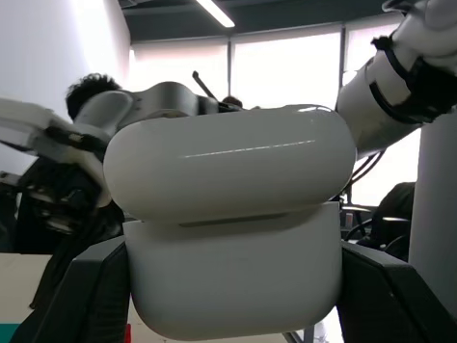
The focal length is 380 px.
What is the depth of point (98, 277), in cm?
7.3
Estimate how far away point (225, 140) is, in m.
0.08
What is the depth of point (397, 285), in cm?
7.0
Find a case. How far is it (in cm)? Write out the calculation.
Location: (230, 234)
Endpoints: (132, 285), (341, 264)
Apparent size = √((341 - 132)² + (285 - 264)²) = 210 px
Physical size ≈ 4.9 cm
Distance = focal length × physical size / apparent size = 380 × 4.9 / 210 = 8.9 cm
